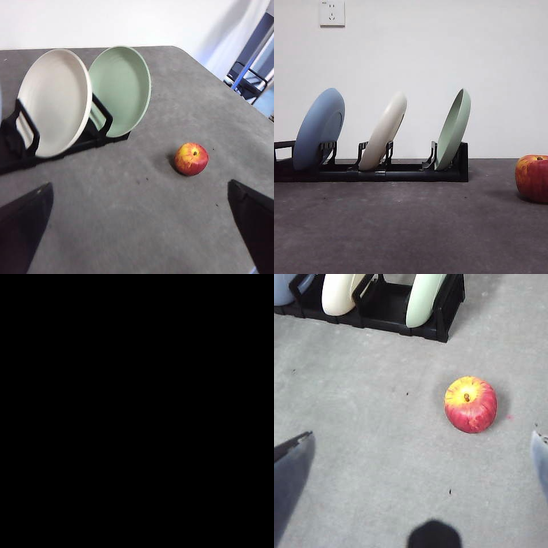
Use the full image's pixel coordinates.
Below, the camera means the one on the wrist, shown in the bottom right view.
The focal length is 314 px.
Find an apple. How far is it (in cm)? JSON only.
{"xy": [470, 405], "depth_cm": 39.7}
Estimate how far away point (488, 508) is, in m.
0.381
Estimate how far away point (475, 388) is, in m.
0.406
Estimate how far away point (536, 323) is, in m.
0.539
